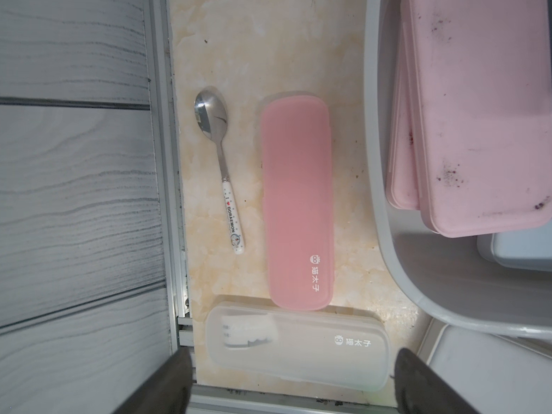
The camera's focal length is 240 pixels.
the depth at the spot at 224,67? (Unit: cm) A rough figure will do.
Its depth is about 28cm.

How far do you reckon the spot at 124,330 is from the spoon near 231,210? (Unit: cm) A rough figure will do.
I'd say 20cm.

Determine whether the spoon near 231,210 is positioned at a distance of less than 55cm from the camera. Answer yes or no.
yes

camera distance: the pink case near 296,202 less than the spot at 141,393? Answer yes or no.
no

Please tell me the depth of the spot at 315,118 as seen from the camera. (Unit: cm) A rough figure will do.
Close to 25cm.

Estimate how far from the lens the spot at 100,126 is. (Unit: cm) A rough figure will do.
Roughly 28cm.

